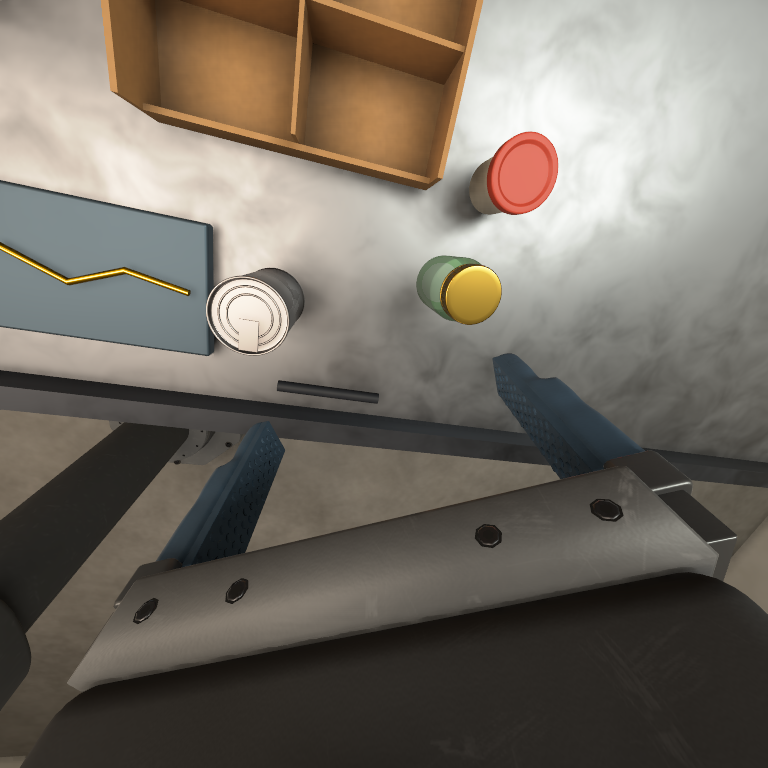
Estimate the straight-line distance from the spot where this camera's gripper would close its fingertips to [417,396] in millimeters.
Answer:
218

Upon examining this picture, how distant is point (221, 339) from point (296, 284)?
0.096 m

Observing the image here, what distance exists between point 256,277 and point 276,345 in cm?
5.0

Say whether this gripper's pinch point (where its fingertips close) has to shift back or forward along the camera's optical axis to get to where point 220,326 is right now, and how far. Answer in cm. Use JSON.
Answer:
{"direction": "forward", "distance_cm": 7.6}

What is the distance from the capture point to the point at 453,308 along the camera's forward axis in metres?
0.237

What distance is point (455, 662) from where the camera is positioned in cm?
4.2

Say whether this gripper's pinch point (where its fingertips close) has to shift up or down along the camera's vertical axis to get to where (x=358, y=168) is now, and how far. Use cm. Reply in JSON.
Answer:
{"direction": "up", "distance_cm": 18.8}

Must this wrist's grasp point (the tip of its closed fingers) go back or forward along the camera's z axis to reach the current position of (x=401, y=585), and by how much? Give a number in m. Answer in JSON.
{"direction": "back", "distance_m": 0.100}

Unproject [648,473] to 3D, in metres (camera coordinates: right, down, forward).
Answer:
(0.059, 0.020, 0.070)

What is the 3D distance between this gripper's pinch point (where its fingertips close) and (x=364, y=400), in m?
0.197

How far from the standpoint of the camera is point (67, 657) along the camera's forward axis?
168.4cm

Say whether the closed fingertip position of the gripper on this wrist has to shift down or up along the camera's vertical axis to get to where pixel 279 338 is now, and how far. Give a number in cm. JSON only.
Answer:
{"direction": "up", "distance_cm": 4.6}

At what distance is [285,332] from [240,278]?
0.046 m

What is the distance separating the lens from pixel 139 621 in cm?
6.3

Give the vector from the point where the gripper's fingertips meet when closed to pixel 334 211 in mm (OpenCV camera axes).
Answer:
(-44, -167, 129)

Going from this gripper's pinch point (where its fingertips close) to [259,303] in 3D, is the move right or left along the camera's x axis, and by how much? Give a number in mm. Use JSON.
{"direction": "left", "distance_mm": 89}

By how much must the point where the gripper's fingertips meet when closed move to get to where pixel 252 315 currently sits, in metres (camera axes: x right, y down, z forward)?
(-0.095, -0.061, 0.075)

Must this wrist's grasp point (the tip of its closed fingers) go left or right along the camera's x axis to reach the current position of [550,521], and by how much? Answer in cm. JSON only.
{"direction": "right", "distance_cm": 3.1}

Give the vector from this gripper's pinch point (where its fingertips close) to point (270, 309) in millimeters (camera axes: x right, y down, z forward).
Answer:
(-82, -65, 74)

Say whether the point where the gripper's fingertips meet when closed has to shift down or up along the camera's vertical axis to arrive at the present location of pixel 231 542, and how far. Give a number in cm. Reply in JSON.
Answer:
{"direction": "down", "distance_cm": 4.3}
